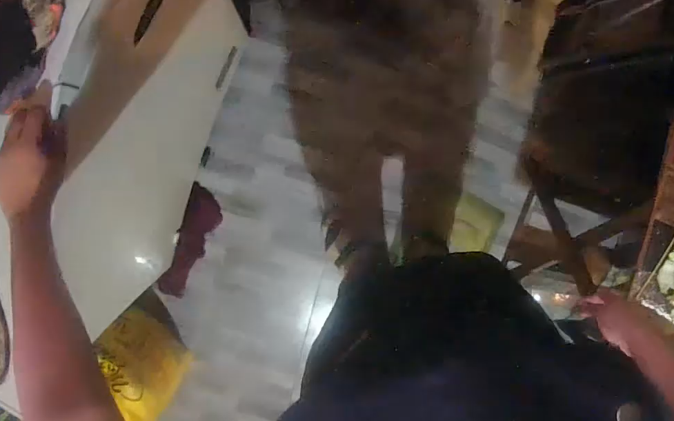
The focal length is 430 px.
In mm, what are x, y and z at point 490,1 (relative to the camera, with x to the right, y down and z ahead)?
(444, -686, 1181)

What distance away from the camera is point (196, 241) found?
1.199 m

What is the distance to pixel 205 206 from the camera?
1199 mm

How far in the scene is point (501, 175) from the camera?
4.006 ft

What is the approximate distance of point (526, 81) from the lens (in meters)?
1.200

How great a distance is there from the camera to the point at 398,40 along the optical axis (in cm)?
119.8

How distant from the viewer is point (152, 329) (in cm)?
103.3

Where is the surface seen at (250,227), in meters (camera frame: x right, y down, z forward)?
(-0.256, 0.047, 1.227)

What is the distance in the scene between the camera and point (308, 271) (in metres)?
1.252

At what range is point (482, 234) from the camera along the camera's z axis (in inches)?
48.89

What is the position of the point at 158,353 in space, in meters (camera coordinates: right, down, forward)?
(-0.512, 0.361, 1.042)

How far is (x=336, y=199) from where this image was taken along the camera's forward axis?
1251 mm
